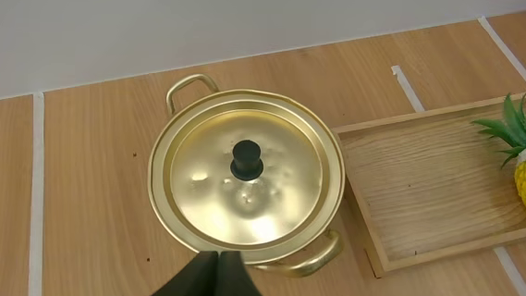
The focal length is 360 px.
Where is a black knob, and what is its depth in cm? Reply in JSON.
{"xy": [248, 161], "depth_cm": 28.9}
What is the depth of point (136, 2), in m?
0.37
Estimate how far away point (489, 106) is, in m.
0.42
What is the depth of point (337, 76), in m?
0.46
